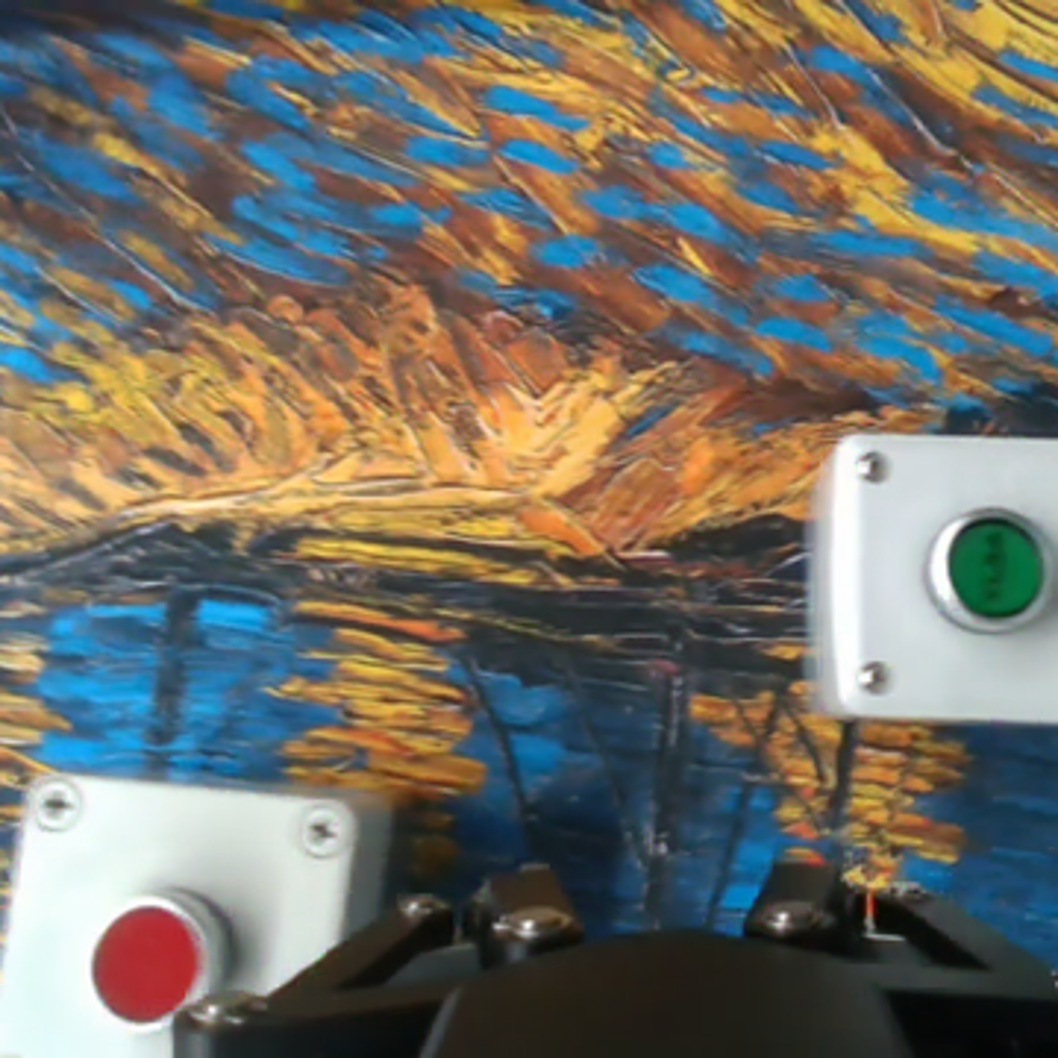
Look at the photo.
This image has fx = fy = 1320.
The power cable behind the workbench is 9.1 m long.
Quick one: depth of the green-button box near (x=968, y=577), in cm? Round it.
about 31 cm
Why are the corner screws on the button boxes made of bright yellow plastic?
They aren't; they're silvery metal.
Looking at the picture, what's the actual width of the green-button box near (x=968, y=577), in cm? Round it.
about 2 cm
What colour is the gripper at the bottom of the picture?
The gripper is black.
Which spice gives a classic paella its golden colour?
Saffron
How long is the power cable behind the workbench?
9.1 m
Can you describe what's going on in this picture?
Two pale boxes, each with a round push button, sit on a surface covered with a painterly autumn scene of foliage and water. A gripper reaches in from the bottom edge, partly overlapping the box at the lower left.
